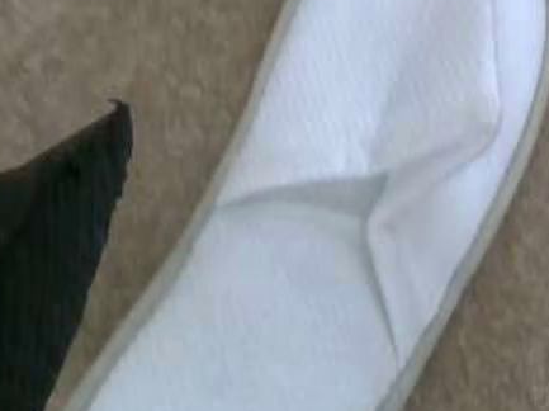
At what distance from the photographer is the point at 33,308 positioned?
93 mm

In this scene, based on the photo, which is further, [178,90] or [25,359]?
[178,90]

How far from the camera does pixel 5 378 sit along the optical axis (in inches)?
3.42

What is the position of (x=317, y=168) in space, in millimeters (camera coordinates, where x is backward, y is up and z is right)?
(-223, 10, 16)

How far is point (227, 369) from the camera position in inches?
8.12

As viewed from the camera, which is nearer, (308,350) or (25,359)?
(25,359)

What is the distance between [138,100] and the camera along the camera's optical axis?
25.5 cm

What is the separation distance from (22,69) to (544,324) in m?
0.222

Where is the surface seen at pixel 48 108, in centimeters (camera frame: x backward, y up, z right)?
(-25.1, 2.9, -8.8)

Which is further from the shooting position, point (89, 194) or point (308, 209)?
point (308, 209)

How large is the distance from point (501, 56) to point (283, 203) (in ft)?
0.308

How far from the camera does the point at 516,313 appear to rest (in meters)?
0.239

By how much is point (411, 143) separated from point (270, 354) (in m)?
0.072

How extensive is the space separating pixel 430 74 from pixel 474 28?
0.020 metres

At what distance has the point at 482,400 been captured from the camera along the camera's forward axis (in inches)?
9.06

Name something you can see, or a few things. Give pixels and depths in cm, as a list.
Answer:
- flat white slipper (359,207): 22.1 cm

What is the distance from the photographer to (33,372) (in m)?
0.094

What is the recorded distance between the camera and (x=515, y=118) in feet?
0.757
